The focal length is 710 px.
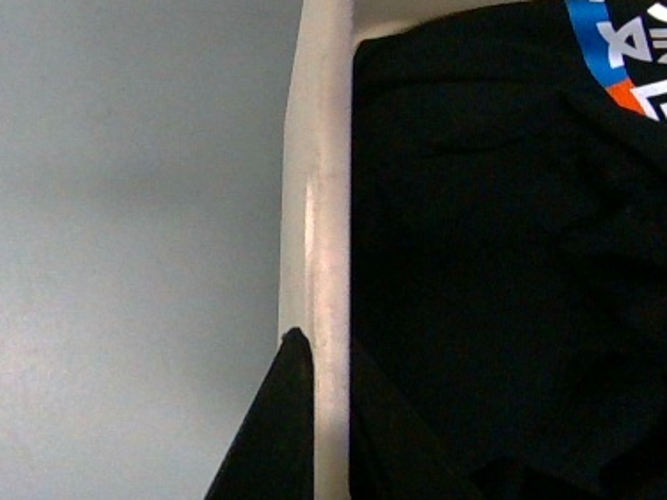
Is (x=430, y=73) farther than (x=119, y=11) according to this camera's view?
No

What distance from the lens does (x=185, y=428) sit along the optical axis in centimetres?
30.3

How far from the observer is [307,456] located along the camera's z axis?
0.073m

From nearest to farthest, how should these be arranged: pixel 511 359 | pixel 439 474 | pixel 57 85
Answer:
pixel 439 474 < pixel 511 359 < pixel 57 85

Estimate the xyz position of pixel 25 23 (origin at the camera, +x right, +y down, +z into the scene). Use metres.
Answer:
(-0.137, -0.101, 0.299)

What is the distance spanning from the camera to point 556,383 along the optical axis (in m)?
0.249

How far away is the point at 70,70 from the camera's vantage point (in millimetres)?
301

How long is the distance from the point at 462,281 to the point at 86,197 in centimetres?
16.3

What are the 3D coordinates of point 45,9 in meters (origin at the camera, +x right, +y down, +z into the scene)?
(-0.129, -0.108, 0.300)

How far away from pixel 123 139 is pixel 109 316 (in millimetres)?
78

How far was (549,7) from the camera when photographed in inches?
10.42

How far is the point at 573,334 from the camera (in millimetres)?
253

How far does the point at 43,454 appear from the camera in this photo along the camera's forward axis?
11.61 inches

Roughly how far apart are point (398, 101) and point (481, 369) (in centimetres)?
9.6

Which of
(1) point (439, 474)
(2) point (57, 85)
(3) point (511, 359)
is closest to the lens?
(1) point (439, 474)

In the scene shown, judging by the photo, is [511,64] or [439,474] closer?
[439,474]

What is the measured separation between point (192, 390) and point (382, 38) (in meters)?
0.165

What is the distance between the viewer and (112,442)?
0.299 m

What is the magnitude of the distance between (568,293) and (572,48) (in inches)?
3.47

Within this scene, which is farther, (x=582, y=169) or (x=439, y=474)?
(x=582, y=169)

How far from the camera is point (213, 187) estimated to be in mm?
307

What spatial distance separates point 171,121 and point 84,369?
11.5 cm

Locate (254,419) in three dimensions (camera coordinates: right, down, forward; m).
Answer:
(-0.009, 0.018, 0.077)
